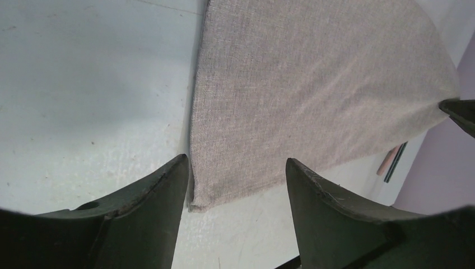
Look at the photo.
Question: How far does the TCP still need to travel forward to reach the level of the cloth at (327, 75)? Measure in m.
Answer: 0.145

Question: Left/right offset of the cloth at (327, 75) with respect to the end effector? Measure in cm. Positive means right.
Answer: 10.3

